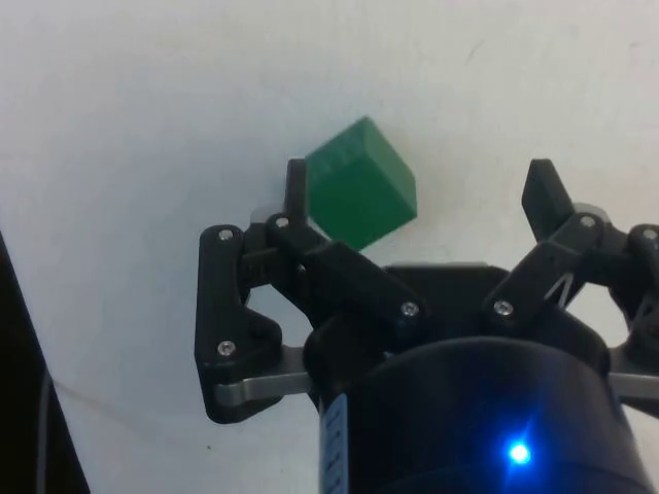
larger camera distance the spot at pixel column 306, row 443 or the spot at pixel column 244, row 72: The spot at pixel column 306, row 443
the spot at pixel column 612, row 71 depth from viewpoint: 34.1 centimetres
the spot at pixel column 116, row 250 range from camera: 42.7 centimetres
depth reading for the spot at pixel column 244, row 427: 52.0 centimetres
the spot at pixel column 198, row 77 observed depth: 35.7 centimetres
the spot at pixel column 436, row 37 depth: 33.7 centimetres
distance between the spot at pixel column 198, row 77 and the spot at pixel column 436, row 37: 13.4 centimetres
